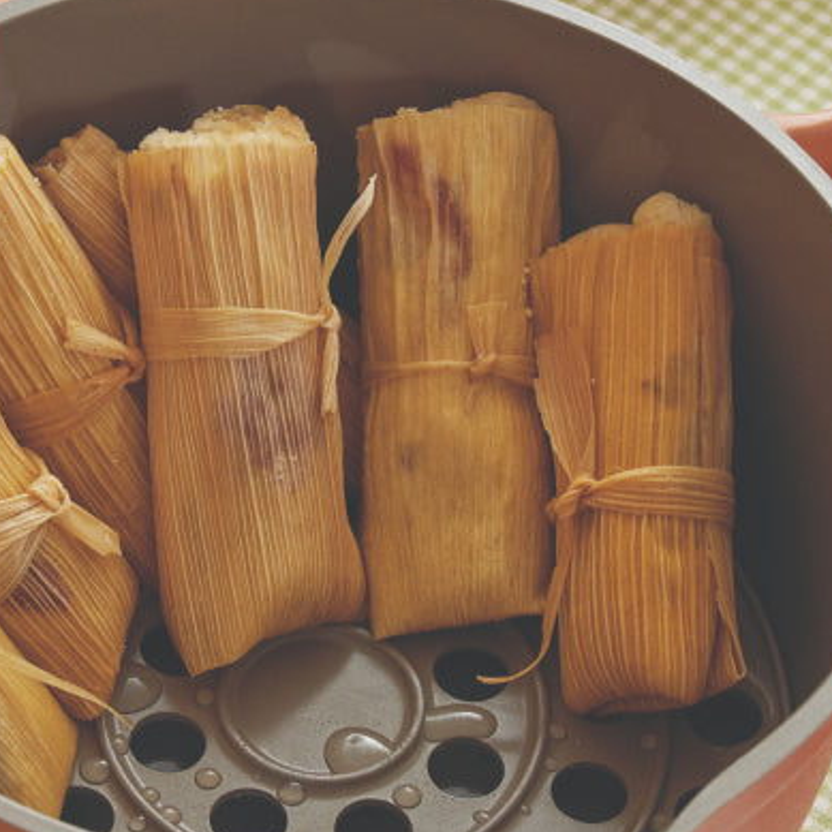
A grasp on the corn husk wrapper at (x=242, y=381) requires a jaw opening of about 1.7 inches.
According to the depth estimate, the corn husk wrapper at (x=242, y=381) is 27.3 inches from the camera.
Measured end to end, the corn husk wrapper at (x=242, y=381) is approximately 4.9 inches.
